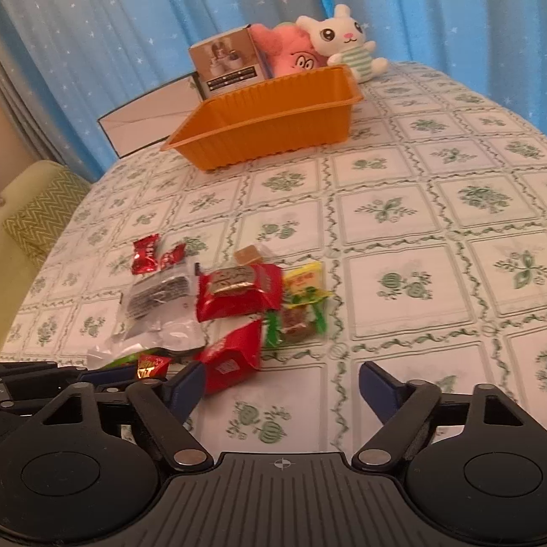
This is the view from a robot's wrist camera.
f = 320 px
Does the green cushion at (35,227) come before or after the image centre in a left-to-right scan?
1. before 2. after
Answer: 1
Mirror this picture across its horizontal midline: is the green cushion at (35,227) now right or left of centre?
1. left 2. right
Answer: 1
